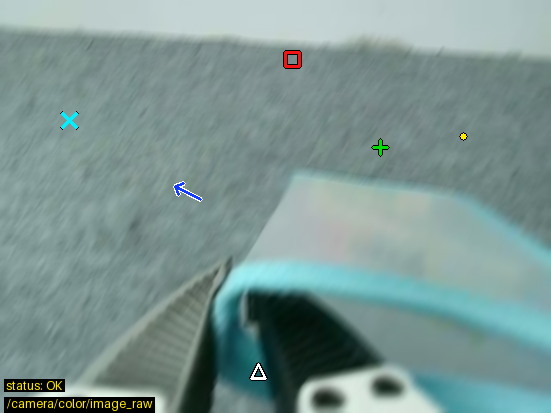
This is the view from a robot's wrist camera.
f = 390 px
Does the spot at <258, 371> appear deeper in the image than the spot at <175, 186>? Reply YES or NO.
NO
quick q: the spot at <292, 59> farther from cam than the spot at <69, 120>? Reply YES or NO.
YES
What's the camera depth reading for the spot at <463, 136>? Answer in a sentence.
The camera is separated from the spot at <463, 136> by 34.3 centimetres.
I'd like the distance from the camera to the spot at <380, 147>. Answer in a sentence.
In this image, the depth of the spot at <380, 147> is roughly 33.4 centimetres.
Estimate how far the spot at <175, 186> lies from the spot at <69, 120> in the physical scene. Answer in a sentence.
The 3D distance between the spot at <69, 120> and the spot at <175, 186> comes to 12.7 centimetres.
